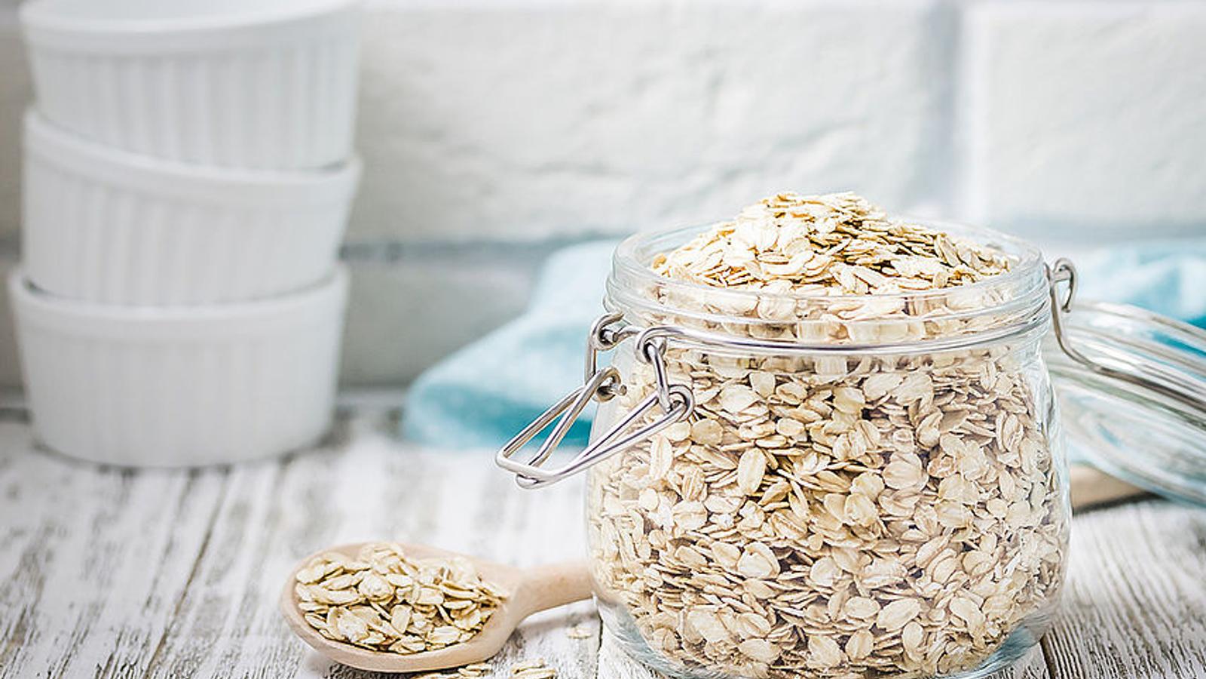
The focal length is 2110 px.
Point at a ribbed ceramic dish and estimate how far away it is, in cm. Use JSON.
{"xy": [180, 376], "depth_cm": 63.1}
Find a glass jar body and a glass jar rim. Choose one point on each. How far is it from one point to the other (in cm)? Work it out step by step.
Glass jar body: pixel (832, 512), depth ≈ 43.5 cm
Glass jar rim: pixel (928, 305), depth ≈ 44.0 cm
Gap across the image ≈ 4.7 cm
Depth gap = 44.0 - 43.5 = 0.5 cm
Distance = √(gap across the image² + depth gap²) = √(4.7² + 0.5²) = 4.7 cm
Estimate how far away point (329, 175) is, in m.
0.643
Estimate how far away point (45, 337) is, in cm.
63.7
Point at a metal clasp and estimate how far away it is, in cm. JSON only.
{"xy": [601, 393], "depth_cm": 47.2}
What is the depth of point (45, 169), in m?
0.621
